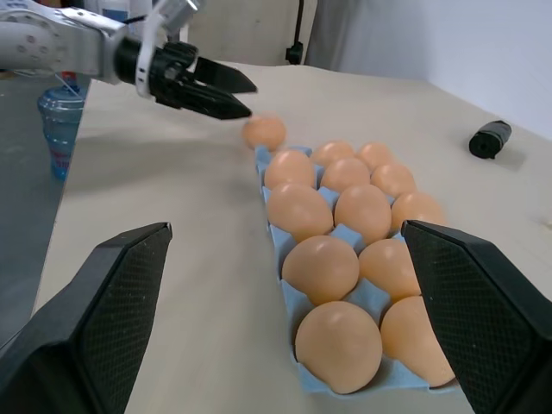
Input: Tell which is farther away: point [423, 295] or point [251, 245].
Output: point [251, 245]
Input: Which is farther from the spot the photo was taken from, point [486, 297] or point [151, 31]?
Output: point [151, 31]
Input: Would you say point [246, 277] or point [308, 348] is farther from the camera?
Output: point [246, 277]
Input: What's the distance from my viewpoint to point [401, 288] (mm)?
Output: 194 mm
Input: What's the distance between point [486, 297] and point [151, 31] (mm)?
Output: 331 mm
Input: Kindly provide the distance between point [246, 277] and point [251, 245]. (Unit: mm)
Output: 33 mm
